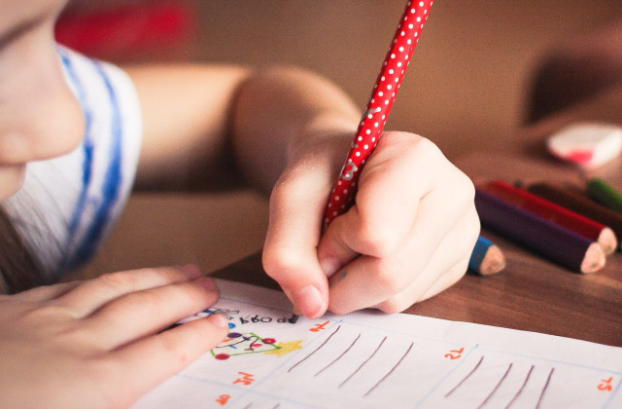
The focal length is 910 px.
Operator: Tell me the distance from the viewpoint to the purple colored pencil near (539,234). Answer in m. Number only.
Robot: 0.319
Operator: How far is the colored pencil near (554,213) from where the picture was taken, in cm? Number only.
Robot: 32.5
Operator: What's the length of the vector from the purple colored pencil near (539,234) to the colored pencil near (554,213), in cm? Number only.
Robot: 1.1
